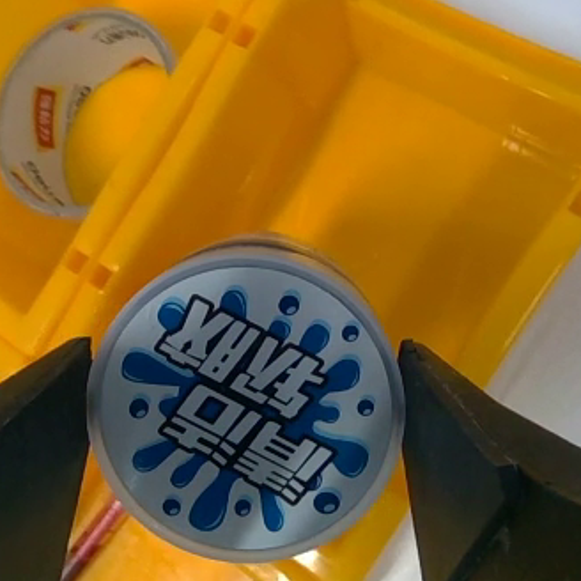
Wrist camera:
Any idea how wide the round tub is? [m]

around 0.062 m

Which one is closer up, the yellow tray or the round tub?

the round tub

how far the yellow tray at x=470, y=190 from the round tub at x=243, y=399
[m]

around 0.159 m

